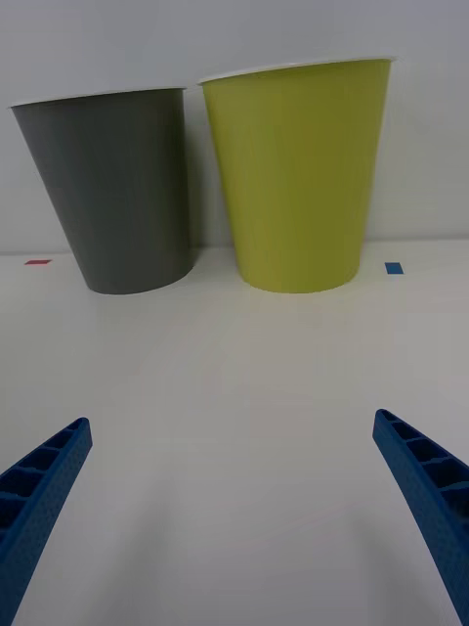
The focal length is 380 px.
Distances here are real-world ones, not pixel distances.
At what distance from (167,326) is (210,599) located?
0.273 meters

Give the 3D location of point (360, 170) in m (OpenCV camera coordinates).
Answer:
(0.132, -0.148, 0.396)

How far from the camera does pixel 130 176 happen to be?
1.376ft

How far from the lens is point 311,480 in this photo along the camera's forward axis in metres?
0.235

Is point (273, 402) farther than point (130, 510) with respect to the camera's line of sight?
Yes

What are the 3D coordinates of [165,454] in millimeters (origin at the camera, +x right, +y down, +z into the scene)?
(-47, 97, 264)

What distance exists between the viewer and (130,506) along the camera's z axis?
0.231 meters

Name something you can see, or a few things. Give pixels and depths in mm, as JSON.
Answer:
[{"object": "gray bin", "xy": [114, 192], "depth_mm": 423}, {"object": "light green bin", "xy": [297, 175], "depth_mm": 381}]

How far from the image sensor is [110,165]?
0.405 meters

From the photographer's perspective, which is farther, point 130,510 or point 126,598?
point 130,510

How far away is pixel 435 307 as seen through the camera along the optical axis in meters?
0.399

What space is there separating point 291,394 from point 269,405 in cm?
2.1

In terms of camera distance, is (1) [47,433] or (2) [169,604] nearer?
(2) [169,604]

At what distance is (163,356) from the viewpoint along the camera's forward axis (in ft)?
1.208

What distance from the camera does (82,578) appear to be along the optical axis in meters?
0.197

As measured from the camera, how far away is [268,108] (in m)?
0.349

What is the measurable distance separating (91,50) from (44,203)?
24.5cm

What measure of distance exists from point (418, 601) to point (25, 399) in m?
0.312
